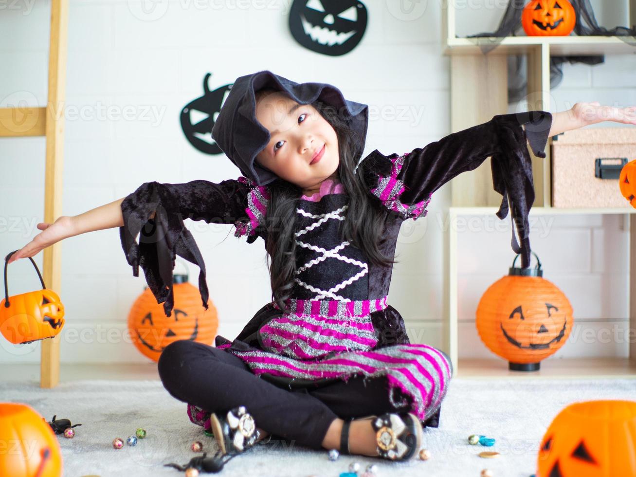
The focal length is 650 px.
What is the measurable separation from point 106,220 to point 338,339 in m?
0.50

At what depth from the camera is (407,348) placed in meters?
1.19

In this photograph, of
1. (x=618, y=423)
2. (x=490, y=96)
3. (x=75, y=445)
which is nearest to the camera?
(x=618, y=423)

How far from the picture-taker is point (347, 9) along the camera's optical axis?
2032 mm

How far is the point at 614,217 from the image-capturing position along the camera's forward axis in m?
2.05

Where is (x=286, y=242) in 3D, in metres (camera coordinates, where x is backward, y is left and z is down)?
(-1.31, 0.06, 0.01)

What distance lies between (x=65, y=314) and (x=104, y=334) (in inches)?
5.6

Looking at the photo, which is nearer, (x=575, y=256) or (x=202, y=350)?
(x=202, y=350)

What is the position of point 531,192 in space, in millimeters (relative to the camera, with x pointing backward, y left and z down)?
(-1229, -401, -87)

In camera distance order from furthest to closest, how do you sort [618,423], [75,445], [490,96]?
[490,96] > [75,445] > [618,423]

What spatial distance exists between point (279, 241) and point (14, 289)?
4.03 feet

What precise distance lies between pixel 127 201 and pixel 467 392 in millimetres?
965

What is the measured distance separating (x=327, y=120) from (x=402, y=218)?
25 cm

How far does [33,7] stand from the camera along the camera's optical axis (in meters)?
2.08

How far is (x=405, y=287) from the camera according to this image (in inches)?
81.6

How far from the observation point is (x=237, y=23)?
207 centimetres

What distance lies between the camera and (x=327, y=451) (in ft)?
3.71

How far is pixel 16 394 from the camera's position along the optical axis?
1.63 metres

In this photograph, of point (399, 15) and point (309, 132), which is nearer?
point (309, 132)

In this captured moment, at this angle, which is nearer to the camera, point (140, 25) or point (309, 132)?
point (309, 132)

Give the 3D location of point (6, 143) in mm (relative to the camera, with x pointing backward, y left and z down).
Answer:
(-2093, 1010, -306)

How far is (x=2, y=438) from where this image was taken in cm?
83

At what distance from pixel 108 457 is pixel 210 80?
4.26 ft
